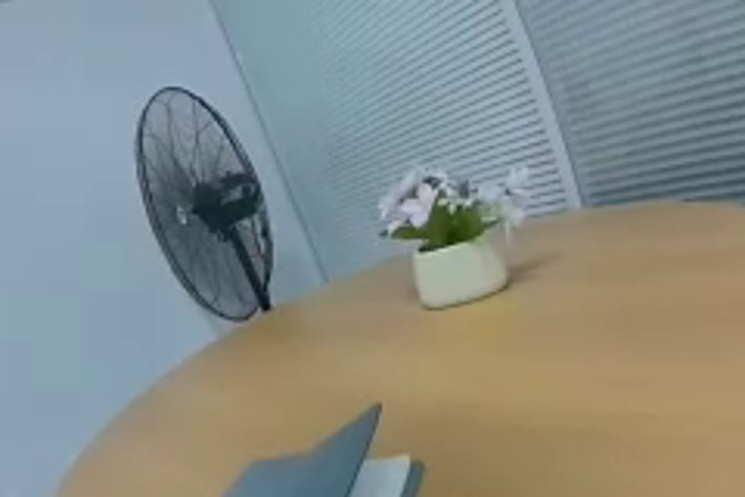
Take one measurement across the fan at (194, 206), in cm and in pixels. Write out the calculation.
Actual span: about 38.5 cm
Edge pixels: (149, 218), (260, 189)
Span in pixels = sqrt((260 - 149)^2 + (218 - 189)^2) = 115 px
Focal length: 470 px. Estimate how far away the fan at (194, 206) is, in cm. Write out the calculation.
Distance from the camera = focal length * actual span / span in pixels = 470 * 38.5 / 115 = 157.3 cm
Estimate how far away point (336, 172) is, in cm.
152.1
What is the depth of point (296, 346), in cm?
69.9
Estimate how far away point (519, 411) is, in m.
0.333
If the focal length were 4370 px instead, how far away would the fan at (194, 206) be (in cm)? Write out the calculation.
Distance from the camera = focal length * actual span / span in pixels = 4370 * 38.5 / 115 = 1463.0 cm
